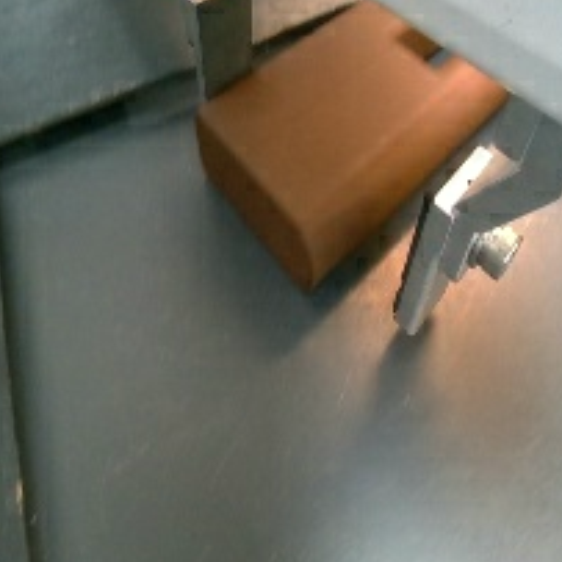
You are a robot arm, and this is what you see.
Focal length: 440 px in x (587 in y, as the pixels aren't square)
**Question:** Along the viewing direction, how far away is pixel (322, 15) in inches? A rough figure will do.
**Answer:** 8in

**Question:** Is pixel (81, 1) nearer the camera than pixel (519, 350), or is it the reverse?
**Answer:** pixel (519, 350)

**Question:** pixel (430, 316) further from lens than pixel (449, 466)
Return a boolean.
**Answer:** true

**Question:** Depth-wise, which is further back, pixel (375, 341) or pixel (325, 42)?
**Answer:** pixel (325, 42)

**Question:** Quick check: how far is pixel (81, 1) from pixel (325, 42) in inches? A rough figure will do.
**Answer:** 4in

